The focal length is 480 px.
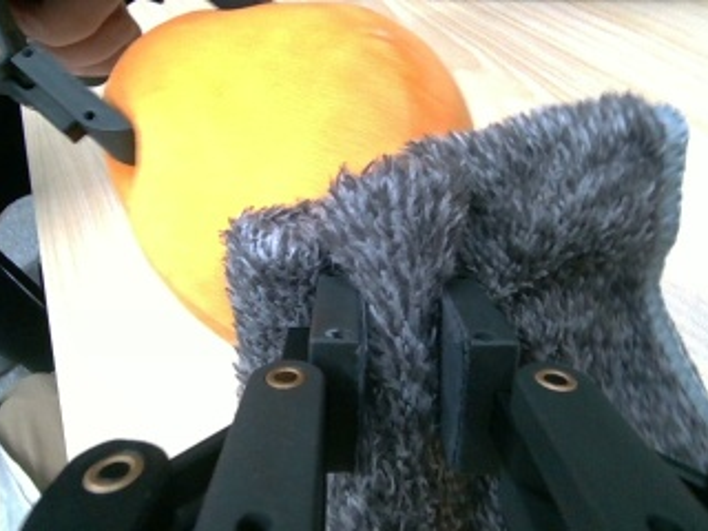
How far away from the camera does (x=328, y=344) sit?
0.233 ft

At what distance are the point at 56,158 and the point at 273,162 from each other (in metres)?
0.272

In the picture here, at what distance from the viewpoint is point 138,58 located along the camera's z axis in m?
0.156

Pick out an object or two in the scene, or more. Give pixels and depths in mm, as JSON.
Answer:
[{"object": "orange plush", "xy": [264, 122], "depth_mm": 142}, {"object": "grey fur", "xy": [540, 189], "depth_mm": 84}]

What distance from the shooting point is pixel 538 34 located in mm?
244

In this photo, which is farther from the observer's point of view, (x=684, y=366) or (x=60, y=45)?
(x=60, y=45)

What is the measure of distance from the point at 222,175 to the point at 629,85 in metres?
0.179

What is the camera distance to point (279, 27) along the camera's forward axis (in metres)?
0.149

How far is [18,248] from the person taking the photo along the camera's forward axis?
145.0 centimetres

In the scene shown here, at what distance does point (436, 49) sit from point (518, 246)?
0.690 feet

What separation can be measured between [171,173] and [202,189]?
11 millimetres

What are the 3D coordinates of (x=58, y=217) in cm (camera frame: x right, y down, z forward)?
(-18.3, -3.0, 29.3)

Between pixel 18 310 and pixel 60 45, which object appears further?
pixel 18 310

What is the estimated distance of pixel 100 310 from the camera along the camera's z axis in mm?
238

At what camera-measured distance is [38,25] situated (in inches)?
6.97

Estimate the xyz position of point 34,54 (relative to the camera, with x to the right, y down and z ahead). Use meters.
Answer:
(-0.091, -0.060, 0.135)

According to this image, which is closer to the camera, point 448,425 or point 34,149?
point 448,425

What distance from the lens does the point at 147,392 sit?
20.3 cm
